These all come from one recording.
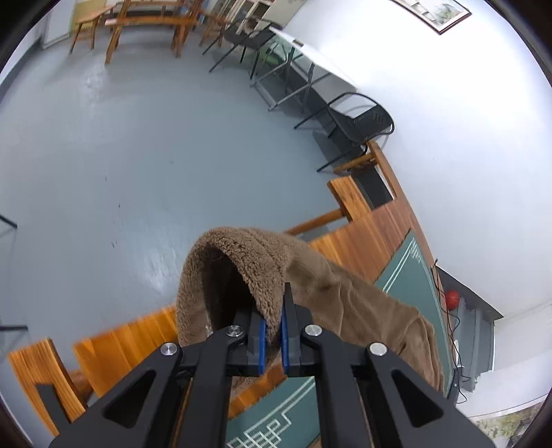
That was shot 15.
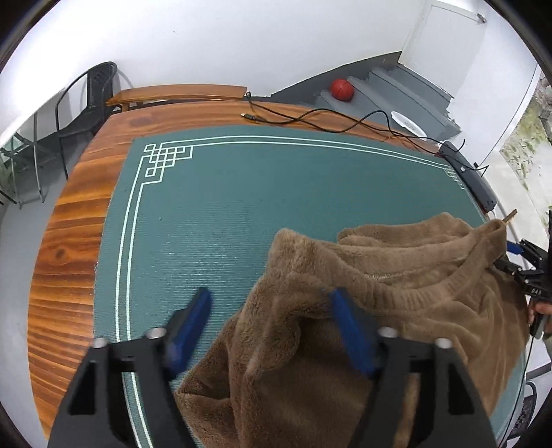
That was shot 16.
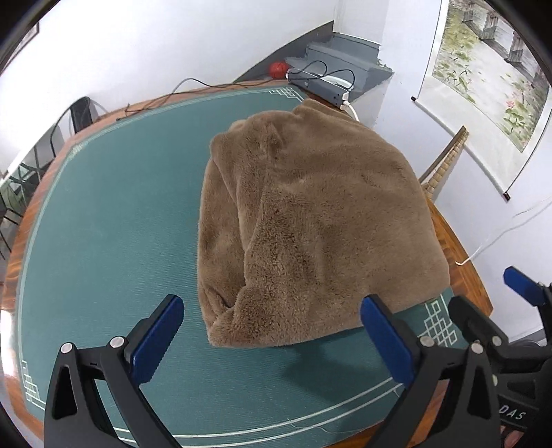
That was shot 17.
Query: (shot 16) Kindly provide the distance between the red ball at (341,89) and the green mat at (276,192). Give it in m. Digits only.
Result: 1.803
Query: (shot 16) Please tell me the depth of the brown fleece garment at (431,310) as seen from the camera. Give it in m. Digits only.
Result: 0.145
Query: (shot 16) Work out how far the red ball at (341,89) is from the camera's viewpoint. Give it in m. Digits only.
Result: 1.439
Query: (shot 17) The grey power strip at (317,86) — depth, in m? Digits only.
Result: 0.520
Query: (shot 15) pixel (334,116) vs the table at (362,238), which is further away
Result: pixel (334,116)
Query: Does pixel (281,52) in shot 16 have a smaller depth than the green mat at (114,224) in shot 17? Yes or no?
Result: No
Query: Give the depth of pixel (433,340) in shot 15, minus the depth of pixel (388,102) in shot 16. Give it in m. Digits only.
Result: -0.901
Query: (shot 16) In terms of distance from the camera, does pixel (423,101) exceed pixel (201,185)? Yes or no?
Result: Yes
